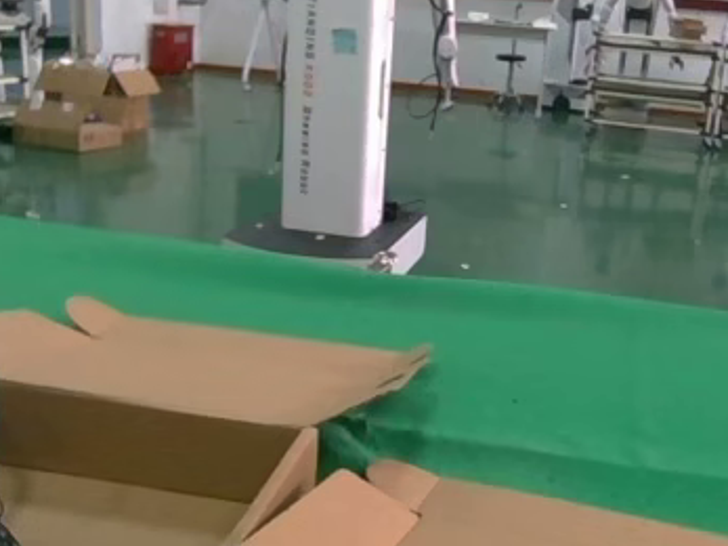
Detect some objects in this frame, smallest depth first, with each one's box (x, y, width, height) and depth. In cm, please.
1. brown cardboard box: [101, 69, 58, 65]; 503.4 cm
2. brown cardboard box: [669, 17, 38, 25]; 628.8 cm
3. black stool: [491, 50, 36, 66]; 679.6 cm
4. red box: [149, 23, 46, 53]; 680.4 cm

